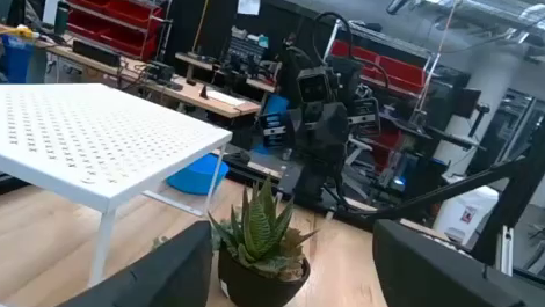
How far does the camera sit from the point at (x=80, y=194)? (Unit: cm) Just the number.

23.8

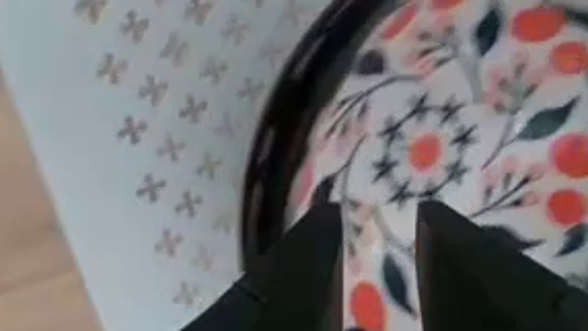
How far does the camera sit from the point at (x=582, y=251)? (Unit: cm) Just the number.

17.0

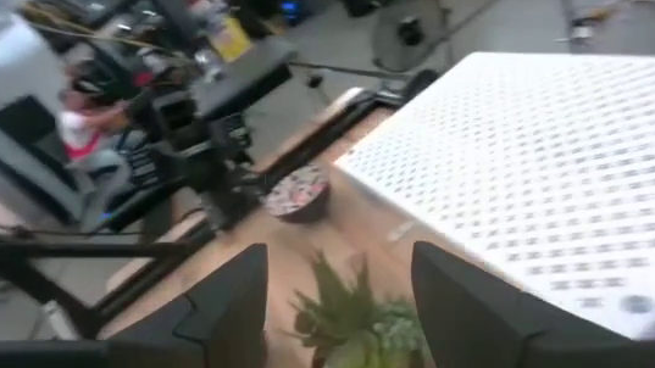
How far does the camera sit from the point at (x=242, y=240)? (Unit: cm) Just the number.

71.8

